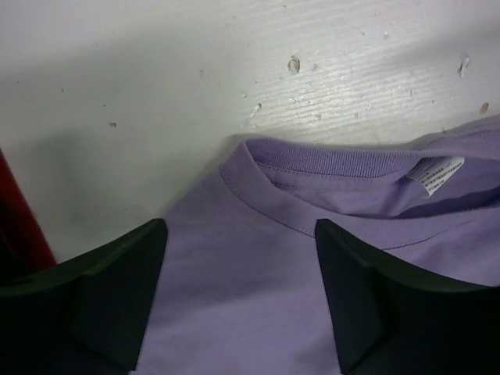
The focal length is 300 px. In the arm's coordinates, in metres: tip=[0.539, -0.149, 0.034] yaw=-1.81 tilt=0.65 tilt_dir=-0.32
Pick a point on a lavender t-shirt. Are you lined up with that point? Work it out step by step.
Lavender t-shirt: at (240, 308)
Where the gripper would land if lowered vertically: (234, 207)
Gap right in the picture: about 0.002 m
Gap up in the picture: about -0.066 m
Picture right, in the arm's axes = (cos(yaw), sin(yaw)) = (cos(-1.81), sin(-1.81)) = (-0.237, -0.972)
Picture up, in the arm's axes = (-sin(yaw), cos(yaw)) = (0.972, -0.237)
Move = gap right * picture right + gap up * picture up = 0.002 * (-0.237, -0.972) + (-0.066) * (0.972, -0.237) = (-0.065, 0.014) m
New position = tip + move = (0.539, -0.149) + (-0.065, 0.014) = (0.474, -0.135) m
Length of the move = sqrt((-0.065)^2 + 0.014^2) = 0.066 m
Lined up (within 0.02 m)? 0.066 >= 0.02, so no
